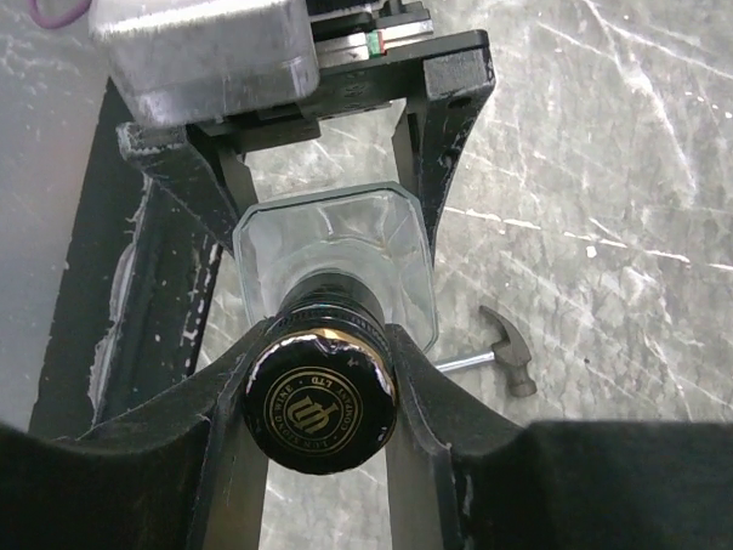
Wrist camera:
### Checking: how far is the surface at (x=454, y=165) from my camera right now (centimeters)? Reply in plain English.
It's roughly 19.5 cm from the lens.

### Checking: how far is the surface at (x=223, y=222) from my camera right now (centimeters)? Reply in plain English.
It's roughly 20.0 cm from the lens.

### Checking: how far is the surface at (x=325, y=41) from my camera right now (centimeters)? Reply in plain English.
It's roughly 14.9 cm from the lens.

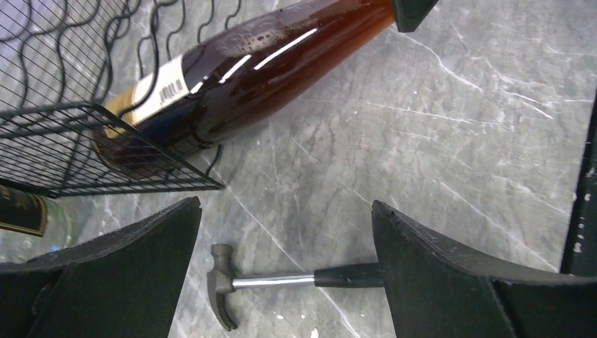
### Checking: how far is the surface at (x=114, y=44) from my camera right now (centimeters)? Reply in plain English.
It's roughly 40.6 cm from the lens.

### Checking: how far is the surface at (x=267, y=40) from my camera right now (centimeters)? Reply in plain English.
It's roughly 20.7 cm from the lens.

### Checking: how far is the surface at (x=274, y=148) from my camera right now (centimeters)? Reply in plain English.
It's roughly 28.8 cm from the lens.

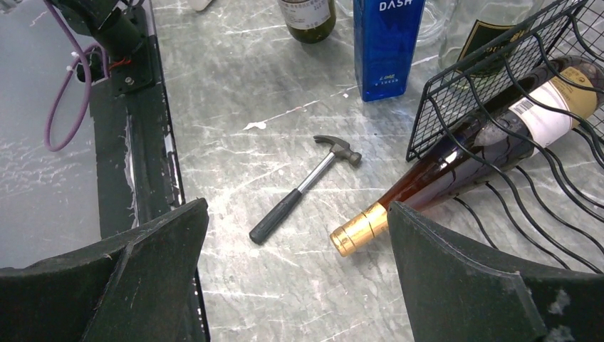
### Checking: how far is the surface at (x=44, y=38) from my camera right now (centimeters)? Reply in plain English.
It's roughly 58.9 cm from the lens.

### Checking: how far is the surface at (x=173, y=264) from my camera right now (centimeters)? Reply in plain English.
It's roughly 11.3 cm from the lens.

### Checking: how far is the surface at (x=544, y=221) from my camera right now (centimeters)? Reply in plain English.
It's roughly 33.5 cm from the lens.

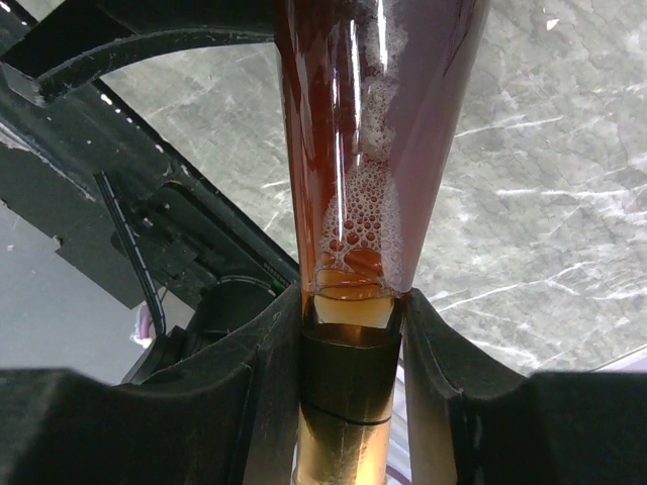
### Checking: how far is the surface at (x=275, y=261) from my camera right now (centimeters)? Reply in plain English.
It's roughly 31.7 cm from the lens.

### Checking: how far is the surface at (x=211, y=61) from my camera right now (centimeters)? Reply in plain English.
It's roughly 25.0 cm from the lens.

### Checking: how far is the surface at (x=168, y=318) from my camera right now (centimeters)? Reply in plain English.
It's roughly 35.5 cm from the lens.

